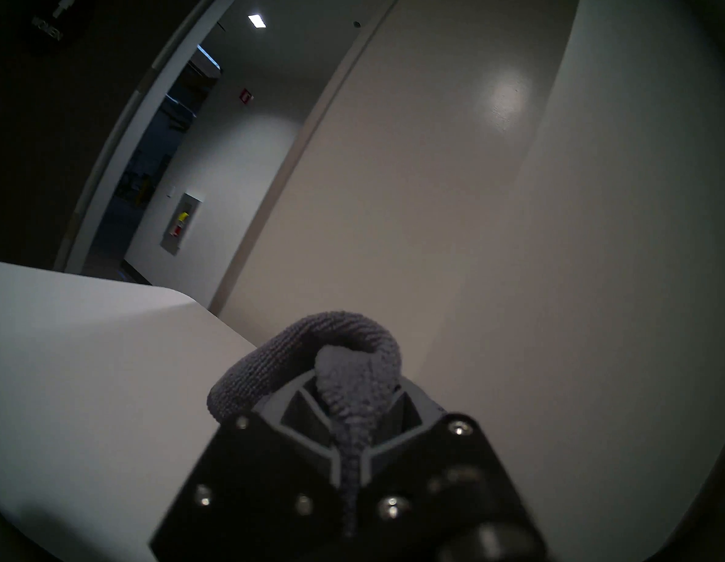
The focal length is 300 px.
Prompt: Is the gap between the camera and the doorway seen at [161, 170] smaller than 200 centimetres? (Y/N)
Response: N

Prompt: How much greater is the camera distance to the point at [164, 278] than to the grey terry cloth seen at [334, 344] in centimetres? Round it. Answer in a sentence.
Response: The point at [164, 278] sits 258 centimetres further back.

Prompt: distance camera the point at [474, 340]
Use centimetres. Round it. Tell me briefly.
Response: Roughly 23 centimetres.

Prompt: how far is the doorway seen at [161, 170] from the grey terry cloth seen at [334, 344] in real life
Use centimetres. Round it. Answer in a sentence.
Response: I'd say 415 centimetres.

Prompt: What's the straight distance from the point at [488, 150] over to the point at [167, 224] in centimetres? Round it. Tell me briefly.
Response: 326 centimetres

